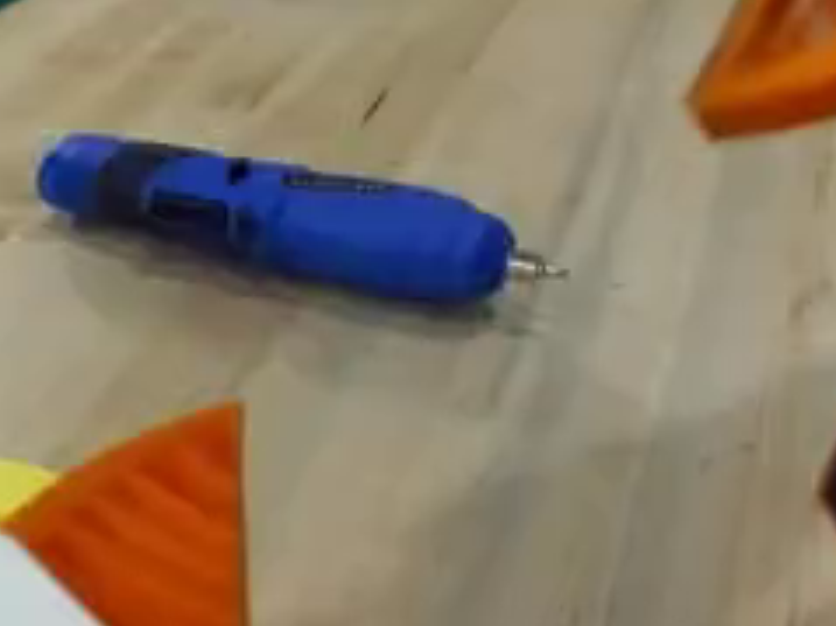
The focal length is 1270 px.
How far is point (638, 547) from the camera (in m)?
0.418
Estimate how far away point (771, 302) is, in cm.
54.5
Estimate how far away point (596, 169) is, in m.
0.642
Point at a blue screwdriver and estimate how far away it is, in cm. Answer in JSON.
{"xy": [379, 239], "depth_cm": 51.1}
